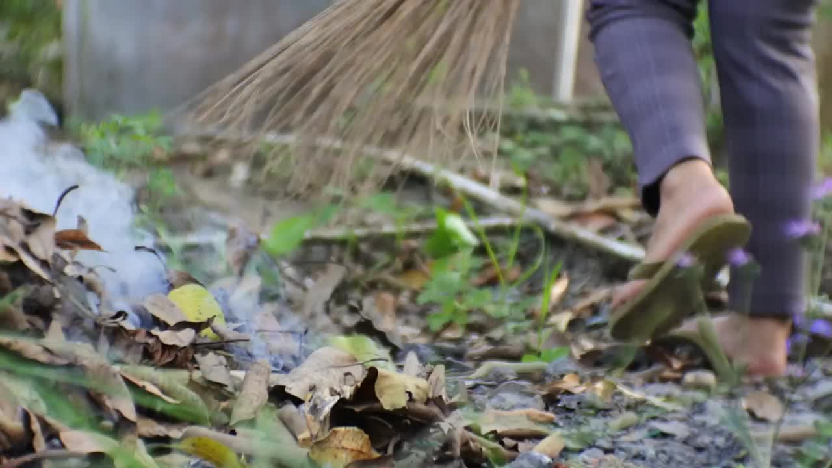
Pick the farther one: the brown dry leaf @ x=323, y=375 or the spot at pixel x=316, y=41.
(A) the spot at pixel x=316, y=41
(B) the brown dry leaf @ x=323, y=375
A
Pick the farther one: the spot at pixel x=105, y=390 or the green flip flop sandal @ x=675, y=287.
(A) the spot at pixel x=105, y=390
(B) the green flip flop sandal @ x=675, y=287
B
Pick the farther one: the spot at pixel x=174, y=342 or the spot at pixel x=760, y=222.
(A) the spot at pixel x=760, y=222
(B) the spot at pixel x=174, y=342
A
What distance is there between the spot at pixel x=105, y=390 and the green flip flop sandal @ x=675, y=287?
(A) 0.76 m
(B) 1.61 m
A
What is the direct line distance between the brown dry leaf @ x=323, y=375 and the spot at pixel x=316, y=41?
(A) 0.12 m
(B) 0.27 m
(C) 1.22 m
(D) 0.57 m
D
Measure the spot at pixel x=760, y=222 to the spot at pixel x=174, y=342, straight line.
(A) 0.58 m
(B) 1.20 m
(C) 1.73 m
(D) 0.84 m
D
